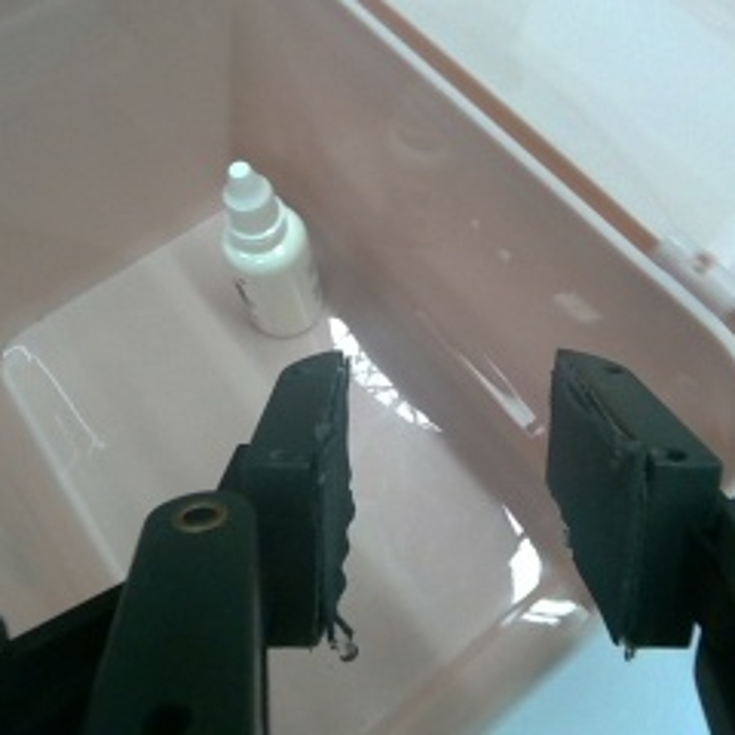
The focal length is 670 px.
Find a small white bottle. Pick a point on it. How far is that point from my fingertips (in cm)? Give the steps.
Where the fingertips would meet: pixel (446, 405), depth ~ 11.2 cm
Small white bottle: pixel (267, 237), depth ~ 21.9 cm
Ahead = object depth - fingertip depth = 21.9 - 11.2 = 10.7 cm
Right of the fingertips ~ -5.0 cm
Down from the fingertips ~ -4.9 cm
Straight-line distance = sqrt(ahead**2 + right**2 + down**2) = sqrt(10.7**2 + (-5.0)**2 + (-4.9)**2) = 12.8 cm
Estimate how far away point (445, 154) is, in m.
0.182
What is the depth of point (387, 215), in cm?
23.7
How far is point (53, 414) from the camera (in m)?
0.259
